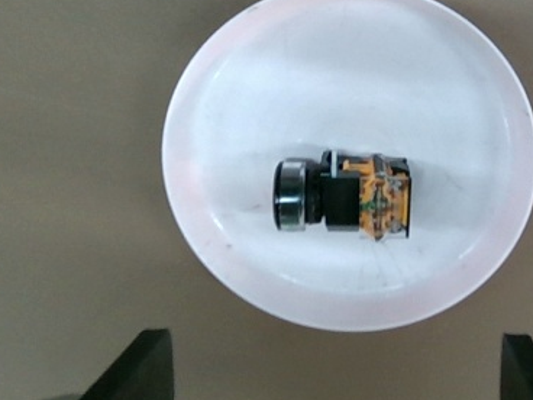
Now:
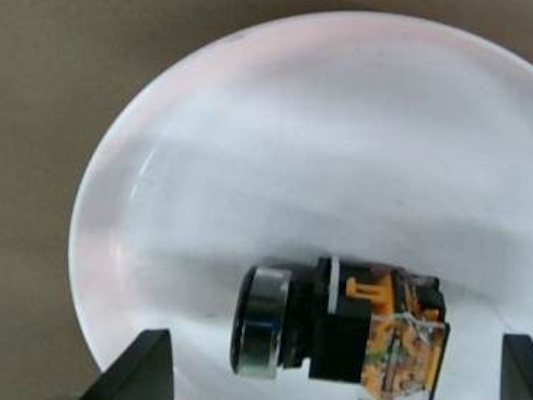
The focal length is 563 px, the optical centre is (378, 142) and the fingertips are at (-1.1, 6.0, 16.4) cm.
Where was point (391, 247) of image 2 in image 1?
[372, 141]
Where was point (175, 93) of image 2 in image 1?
[217, 52]
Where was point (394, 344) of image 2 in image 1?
[377, 194]
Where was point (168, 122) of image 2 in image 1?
[215, 73]
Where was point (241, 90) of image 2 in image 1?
[259, 44]
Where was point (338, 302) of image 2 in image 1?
[337, 172]
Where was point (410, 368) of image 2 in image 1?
[390, 211]
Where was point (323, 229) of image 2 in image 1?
[325, 133]
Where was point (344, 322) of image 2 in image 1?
[342, 182]
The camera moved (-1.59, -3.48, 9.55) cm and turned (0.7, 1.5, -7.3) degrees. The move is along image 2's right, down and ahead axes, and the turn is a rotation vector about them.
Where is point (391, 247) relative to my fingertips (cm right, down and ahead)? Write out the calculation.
Same point in image 1: (372, 141)
Lens distortion: small
Corrected for the turn = (372, 141) rotated by (-0.7, -1.5, 7.3) degrees = (357, 146)
Disparity in y = 146 - 247 = -101 px
Pixels from centre = 146 - 142 = 4 px
Depth = (focal length · move down - pixels from centre · move ahead) / disparity = (563 · (-3.48) - 4 · 9.55) / (-101) = (-1959.24 - 38.2) / (-101) = -1997.44 / (-101) = 19.8 cm
Right of the camera = (x - centre x) · depth / focal length = (391 - 378) · 19.8 / 563 = 0.5 cm
Down from the camera = (y - centre y) · depth / focal length = (247 - 142) · 19.8 / 563 = 3.7 cm
Offset = (right, down, depth) - fingertips = (0.5, 3.7, 19.8) - (-1.1, 6.0, 16.4) = (1.6, -2.3, 3.4) cm
Between the fingers? no
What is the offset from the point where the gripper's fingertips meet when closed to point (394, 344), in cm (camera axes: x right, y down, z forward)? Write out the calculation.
Same point in image 1: (377, 194)
Lens distortion: small
Corrected for the turn = (377, 194) rotated by (-0.7, -1.5, 7.3) degrees = (355, 199)
Disparity in y = 199 - 344 = -145 px
Pixels from centre = 199 - 142 = 57 px
Depth = (focal length · move down - pixels from centre · move ahead) / disparity = (563 · (-3.48) - 57 · 9.55) / (-145) = (-1959.24 - 544.35) / (-145) = -2503.59 / (-145) = 17.3 cm
Right of the camera = (x - centre x) · depth / focal length = (394 - 378) · 17.3 / 563 = 0.5 cm
Down from the camera = (y - centre y) · depth / focal length = (344 - 142) · 17.3 / 563 = 6.2 cm
Offset = (right, down, depth) - fingertips = (0.5, 6.2, 17.3) - (-1.1, 6.0, 16.4) = (1.6, 0.2, 0.9) cm
Between the fingers? maybe
